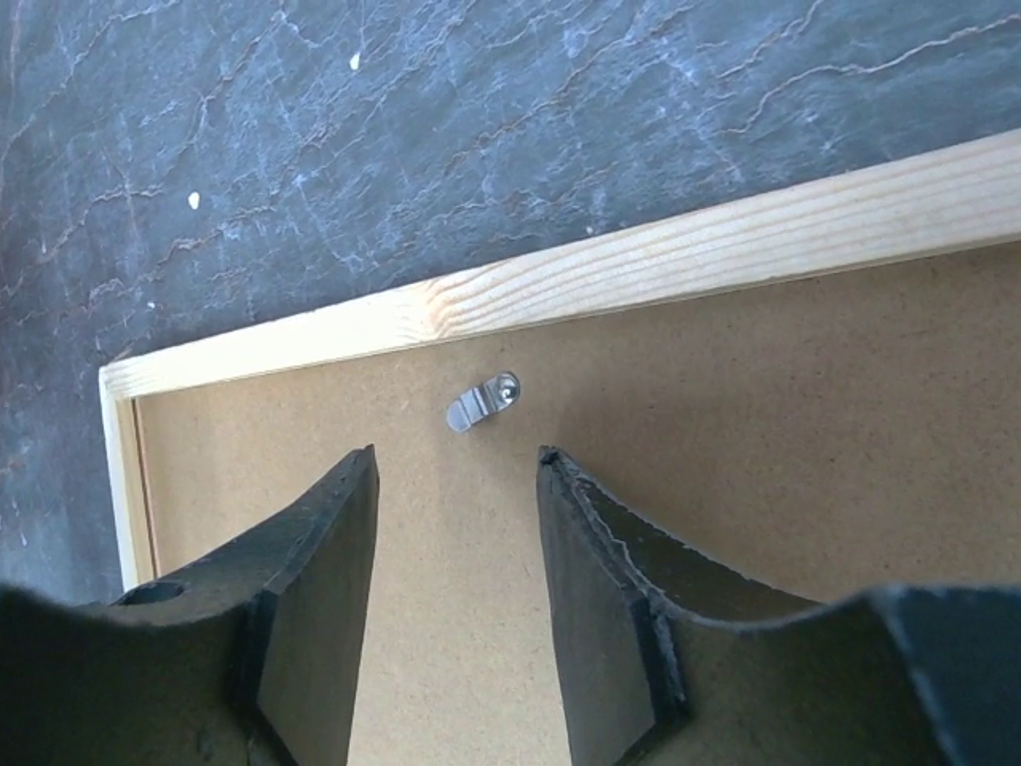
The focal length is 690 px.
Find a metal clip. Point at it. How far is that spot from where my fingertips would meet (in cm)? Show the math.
Where the fingertips would meet: pixel (456, 463), depth ≈ 15.0 cm
Metal clip: pixel (488, 398), depth ≈ 16.6 cm
Ahead = object depth − fingertip depth = 16.6 − 15.0 = 1.6 cm
Right of the fingertips ≈ 0.8 cm
Down from the fingertips ≈ -1.4 cm
Total distance = √(ahead² + right² + down²) = √(1.6² + 0.8² + (-1.4)²) = 2.3 cm
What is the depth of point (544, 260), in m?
0.141
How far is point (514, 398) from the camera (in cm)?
16.6
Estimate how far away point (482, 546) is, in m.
0.173
